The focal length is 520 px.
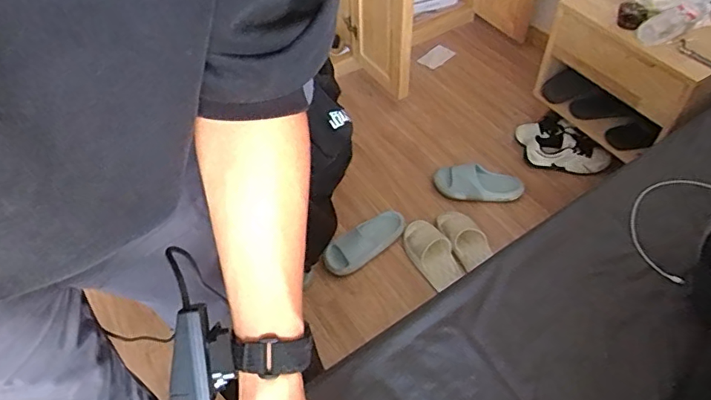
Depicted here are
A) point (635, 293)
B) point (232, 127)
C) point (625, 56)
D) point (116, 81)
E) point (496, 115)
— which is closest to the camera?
point (116, 81)

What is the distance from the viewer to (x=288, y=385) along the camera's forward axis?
367 mm

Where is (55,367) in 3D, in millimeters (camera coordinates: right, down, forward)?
(-346, 193, 605)

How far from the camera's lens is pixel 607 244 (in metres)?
0.994

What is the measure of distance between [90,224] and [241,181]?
0.329ft

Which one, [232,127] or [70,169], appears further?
[232,127]

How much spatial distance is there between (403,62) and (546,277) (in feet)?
3.377

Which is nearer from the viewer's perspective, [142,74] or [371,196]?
[142,74]

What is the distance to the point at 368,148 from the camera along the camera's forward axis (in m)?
1.787

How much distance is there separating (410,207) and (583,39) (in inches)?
25.93

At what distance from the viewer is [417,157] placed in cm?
174.6

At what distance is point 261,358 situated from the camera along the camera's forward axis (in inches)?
14.39

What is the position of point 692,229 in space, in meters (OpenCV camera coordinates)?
(0.618, 0.054, 0.963)

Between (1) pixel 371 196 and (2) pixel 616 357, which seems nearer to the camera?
(2) pixel 616 357

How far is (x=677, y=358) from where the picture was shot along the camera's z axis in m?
0.824

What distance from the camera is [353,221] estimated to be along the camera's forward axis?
159.5 cm

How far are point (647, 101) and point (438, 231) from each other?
624 millimetres

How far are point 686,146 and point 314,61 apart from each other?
44.28 inches

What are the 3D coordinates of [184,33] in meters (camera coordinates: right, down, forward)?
(-0.085, -0.083, 0.261)

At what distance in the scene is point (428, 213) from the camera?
1563 millimetres

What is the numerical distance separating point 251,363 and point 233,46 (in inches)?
8.33

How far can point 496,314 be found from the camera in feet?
2.994

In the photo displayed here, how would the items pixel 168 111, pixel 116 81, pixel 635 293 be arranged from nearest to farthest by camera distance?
1. pixel 116 81
2. pixel 168 111
3. pixel 635 293
